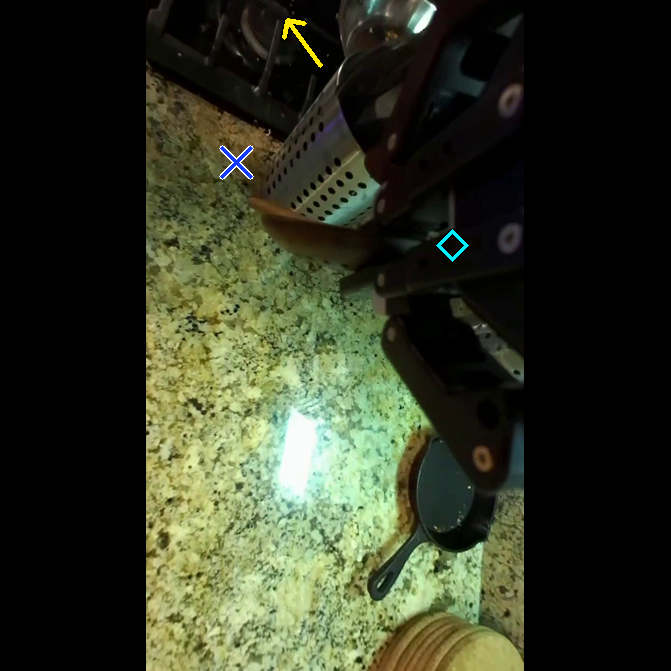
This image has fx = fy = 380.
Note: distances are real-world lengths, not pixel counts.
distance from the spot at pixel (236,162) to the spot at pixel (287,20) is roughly 234 millimeters
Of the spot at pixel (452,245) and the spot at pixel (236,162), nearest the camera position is the spot at pixel (452,245).
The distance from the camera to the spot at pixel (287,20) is 518 millimeters.
